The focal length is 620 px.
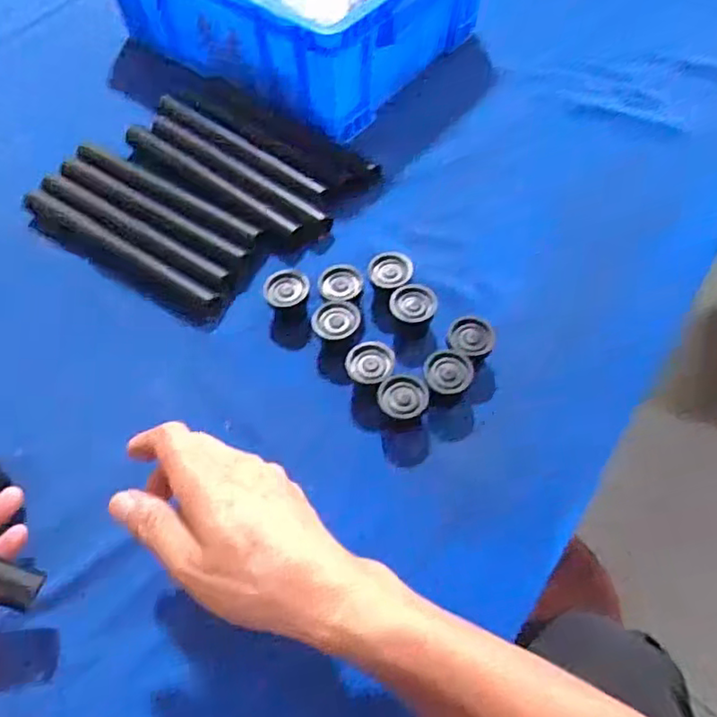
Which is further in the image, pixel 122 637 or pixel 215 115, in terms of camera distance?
pixel 215 115

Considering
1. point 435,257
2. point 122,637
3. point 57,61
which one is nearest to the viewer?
point 122,637

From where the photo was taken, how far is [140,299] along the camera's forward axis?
20.57 inches

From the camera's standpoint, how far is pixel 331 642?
294 millimetres

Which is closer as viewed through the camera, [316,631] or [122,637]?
[316,631]

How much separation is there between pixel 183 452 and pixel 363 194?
0.327m

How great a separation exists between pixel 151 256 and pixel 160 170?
0.094 meters

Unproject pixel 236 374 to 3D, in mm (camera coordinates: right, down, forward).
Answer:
(-98, 13, 495)

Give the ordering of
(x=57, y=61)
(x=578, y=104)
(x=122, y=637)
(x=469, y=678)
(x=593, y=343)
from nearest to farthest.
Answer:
(x=469, y=678) < (x=122, y=637) < (x=593, y=343) < (x=578, y=104) < (x=57, y=61)

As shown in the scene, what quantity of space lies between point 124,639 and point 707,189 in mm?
553

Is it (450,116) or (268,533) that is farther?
(450,116)

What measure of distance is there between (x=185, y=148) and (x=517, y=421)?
0.400m

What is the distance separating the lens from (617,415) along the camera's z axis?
1.499 feet

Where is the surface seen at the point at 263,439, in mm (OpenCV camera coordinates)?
(-73, 62, 476)

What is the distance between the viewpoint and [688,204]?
499mm

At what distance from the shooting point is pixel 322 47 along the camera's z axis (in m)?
0.536

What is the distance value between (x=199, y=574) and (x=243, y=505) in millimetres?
38

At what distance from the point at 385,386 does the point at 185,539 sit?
0.187m

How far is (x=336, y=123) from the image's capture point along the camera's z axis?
1.917 ft

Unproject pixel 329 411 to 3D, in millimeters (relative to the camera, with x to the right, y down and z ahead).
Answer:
(-23, 41, 479)

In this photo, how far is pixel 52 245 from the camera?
55.7 cm

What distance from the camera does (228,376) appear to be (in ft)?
1.620

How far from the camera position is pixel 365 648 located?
0.961ft
